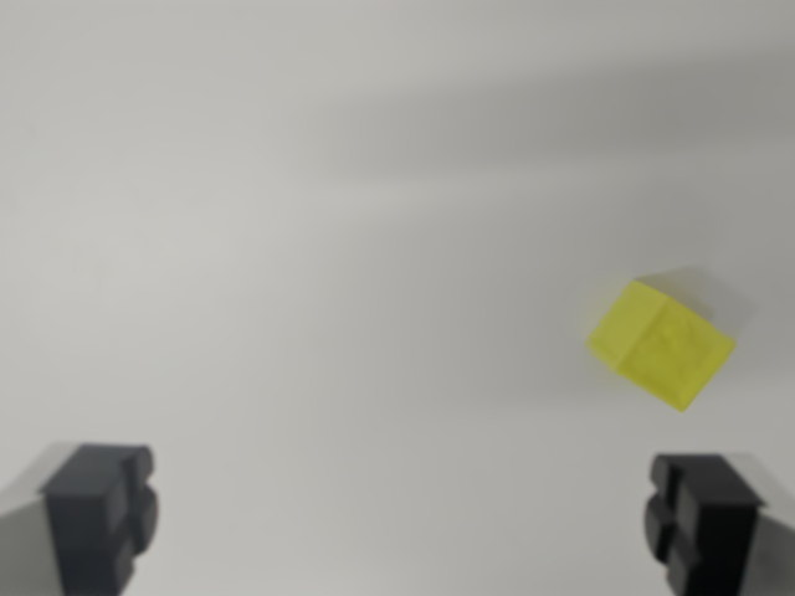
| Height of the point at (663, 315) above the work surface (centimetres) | 5.1 |
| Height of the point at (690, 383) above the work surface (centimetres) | 5.2 |
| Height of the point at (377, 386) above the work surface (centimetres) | 0.0 |
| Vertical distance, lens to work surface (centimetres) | 40.6 |
